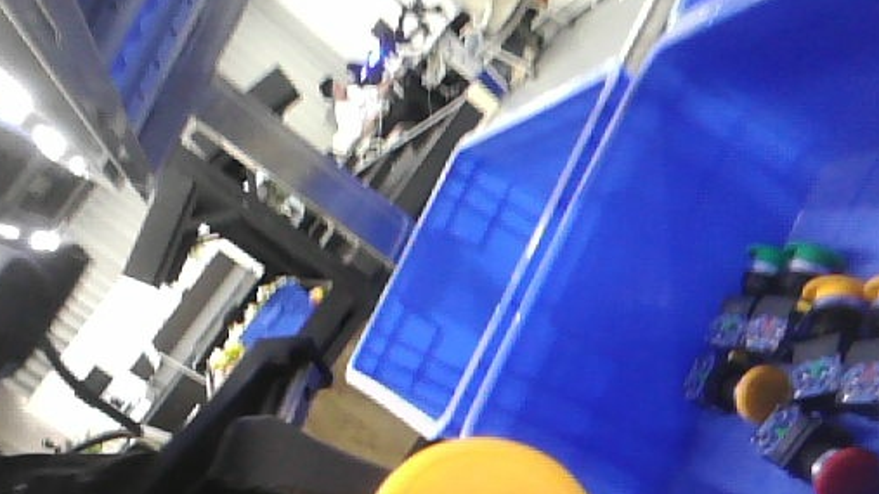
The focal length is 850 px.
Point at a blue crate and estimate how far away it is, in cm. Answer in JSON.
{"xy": [481, 234], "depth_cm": 104.1}
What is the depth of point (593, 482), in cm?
60.3
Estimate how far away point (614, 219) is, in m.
0.590
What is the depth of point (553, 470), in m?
0.139
